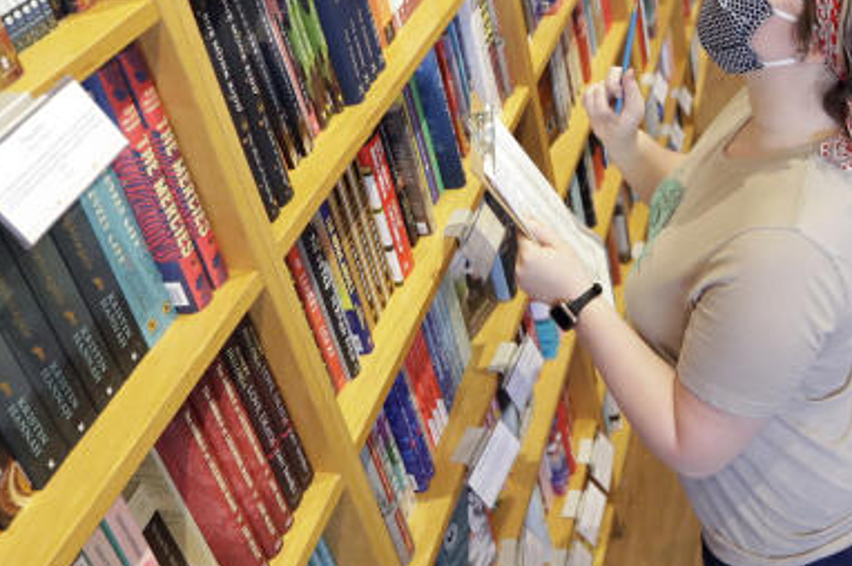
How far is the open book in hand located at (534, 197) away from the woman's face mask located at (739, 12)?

roughly 0.31m

